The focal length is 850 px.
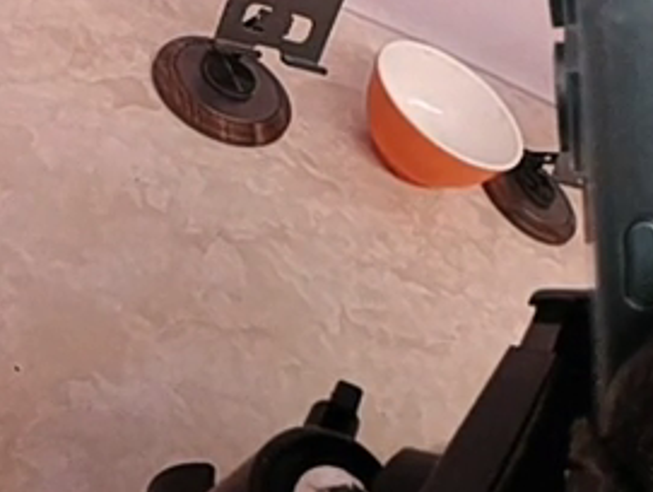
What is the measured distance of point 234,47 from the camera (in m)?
0.469

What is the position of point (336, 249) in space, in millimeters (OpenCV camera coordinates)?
(6, 2, 491)

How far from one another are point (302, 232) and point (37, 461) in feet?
0.713

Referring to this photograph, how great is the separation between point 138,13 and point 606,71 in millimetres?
514

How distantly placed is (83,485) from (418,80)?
37.7cm

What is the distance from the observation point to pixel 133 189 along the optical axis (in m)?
0.439

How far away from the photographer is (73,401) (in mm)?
343

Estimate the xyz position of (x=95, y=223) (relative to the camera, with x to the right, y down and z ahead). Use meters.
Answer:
(-0.114, -0.013, 0.410)

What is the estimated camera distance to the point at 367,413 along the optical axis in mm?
422

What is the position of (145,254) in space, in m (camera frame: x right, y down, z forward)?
(-0.089, 0.003, 0.413)

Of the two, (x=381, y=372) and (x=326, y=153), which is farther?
(x=326, y=153)

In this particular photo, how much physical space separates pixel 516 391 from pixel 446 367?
379 mm

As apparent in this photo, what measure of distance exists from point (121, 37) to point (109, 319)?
8.35 inches

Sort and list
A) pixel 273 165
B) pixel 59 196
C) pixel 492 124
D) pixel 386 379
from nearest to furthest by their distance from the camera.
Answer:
pixel 59 196 < pixel 386 379 < pixel 273 165 < pixel 492 124

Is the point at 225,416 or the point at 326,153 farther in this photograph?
the point at 326,153

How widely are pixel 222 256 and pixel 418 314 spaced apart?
12.4cm

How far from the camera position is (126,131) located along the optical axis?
1.518ft

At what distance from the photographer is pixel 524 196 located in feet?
2.069

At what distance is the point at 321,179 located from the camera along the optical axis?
20.72 inches

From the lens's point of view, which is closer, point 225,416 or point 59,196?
point 225,416

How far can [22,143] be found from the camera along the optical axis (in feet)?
1.368

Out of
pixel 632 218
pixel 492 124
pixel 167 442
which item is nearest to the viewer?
pixel 632 218

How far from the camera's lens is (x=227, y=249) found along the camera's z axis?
44.5 cm
